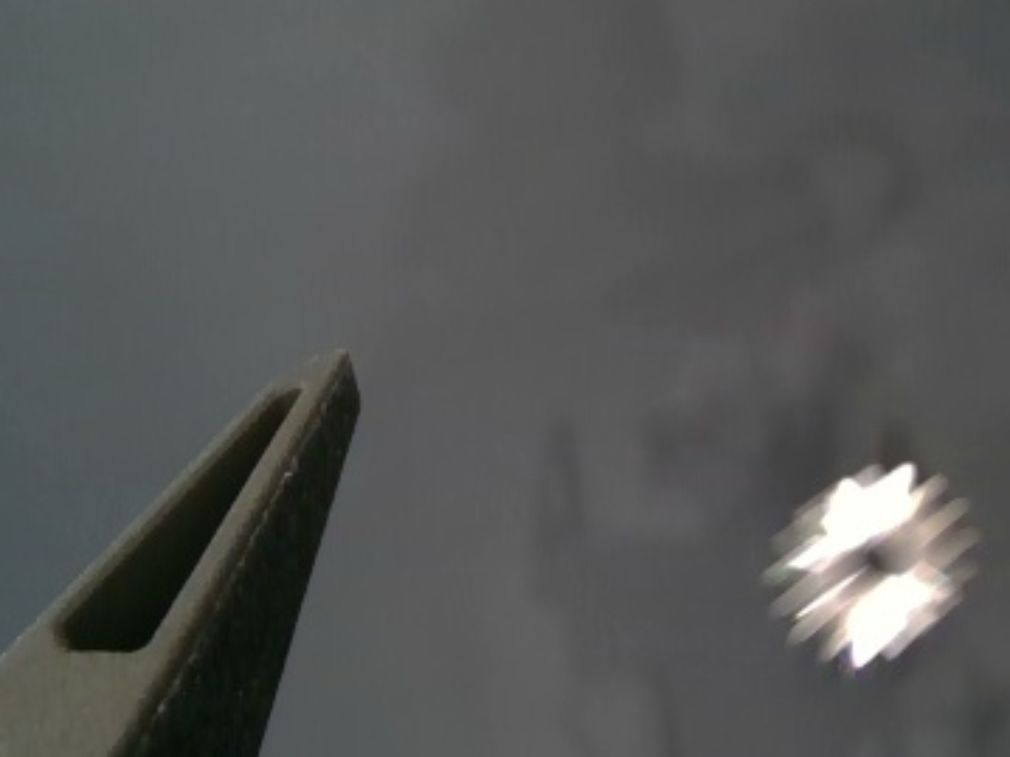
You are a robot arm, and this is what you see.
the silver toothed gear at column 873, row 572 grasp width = 7 cm.
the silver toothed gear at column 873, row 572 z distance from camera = 30 cm.
